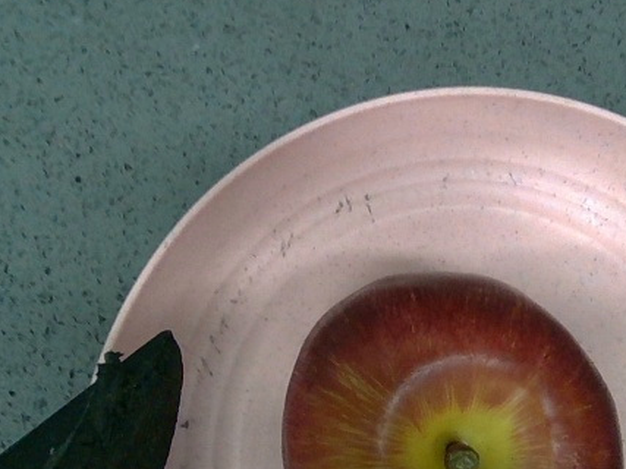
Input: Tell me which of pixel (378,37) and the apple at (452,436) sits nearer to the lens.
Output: The apple at (452,436).
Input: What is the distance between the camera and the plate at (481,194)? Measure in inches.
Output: 7.5 in.
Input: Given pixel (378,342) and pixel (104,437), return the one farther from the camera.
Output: Pixel (378,342).
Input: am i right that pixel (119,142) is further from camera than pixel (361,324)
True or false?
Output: True.
